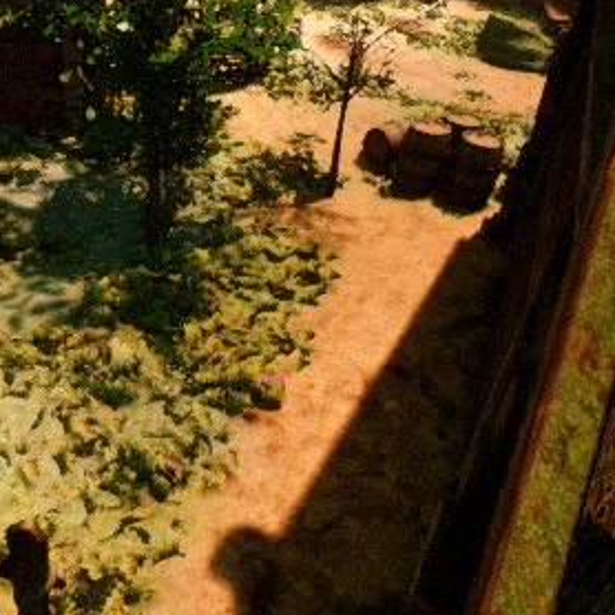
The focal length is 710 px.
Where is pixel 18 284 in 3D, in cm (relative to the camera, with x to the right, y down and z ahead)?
(-355, -29, 822)

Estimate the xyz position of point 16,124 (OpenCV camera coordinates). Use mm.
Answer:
(-4963, -3102, 11301)

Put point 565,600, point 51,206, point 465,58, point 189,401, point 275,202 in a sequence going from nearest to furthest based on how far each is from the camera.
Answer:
point 565,600
point 189,401
point 51,206
point 275,202
point 465,58

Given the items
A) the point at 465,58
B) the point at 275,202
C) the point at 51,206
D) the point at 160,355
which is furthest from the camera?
the point at 465,58

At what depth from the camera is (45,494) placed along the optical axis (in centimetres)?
590

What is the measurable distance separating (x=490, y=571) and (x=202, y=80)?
7.63 meters

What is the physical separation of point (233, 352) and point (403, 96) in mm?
9643

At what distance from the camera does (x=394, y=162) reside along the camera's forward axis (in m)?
11.7

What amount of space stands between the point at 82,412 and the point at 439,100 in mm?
10912

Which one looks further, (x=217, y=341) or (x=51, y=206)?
(x=51, y=206)

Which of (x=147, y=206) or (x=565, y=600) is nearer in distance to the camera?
(x=565, y=600)

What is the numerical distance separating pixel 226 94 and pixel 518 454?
12.6 m

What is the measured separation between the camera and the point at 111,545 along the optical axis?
560cm

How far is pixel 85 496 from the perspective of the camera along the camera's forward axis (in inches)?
235

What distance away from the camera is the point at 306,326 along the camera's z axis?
8355mm

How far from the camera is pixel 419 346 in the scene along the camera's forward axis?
8.41m

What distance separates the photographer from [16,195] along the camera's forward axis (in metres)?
9.65

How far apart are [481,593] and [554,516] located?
296mm

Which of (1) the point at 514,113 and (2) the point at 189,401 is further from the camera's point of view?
(1) the point at 514,113

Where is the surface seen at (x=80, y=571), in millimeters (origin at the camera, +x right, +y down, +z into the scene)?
(-1797, 2060, 5425)

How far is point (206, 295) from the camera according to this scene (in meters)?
8.22

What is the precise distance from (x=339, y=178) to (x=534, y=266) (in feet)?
19.0

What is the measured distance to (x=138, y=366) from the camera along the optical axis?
7290 mm
